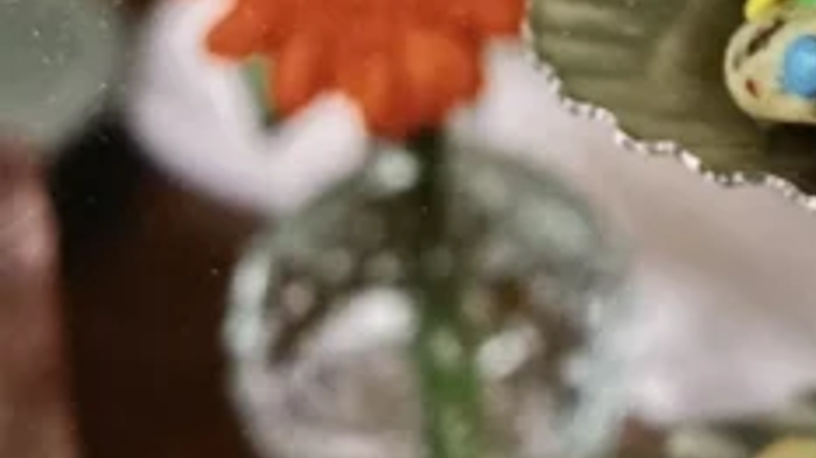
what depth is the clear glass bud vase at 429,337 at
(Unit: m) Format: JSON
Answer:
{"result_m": 1.22}
